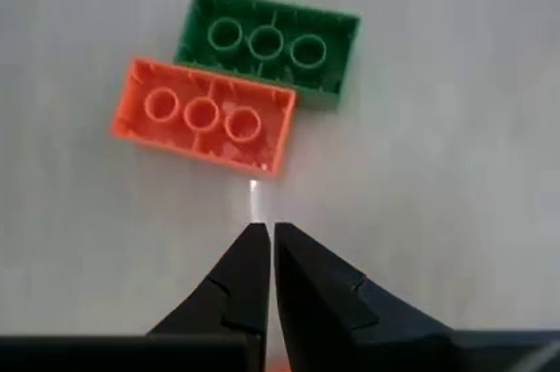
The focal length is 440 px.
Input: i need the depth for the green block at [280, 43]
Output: 16.3 centimeters
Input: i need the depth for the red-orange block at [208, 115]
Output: 16.5 centimeters
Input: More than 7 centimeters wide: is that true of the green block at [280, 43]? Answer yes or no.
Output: no
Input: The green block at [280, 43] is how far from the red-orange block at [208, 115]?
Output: 3.8 centimeters
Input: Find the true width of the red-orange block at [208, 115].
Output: 3.2 centimeters
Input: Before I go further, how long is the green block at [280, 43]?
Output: 6.2 centimeters
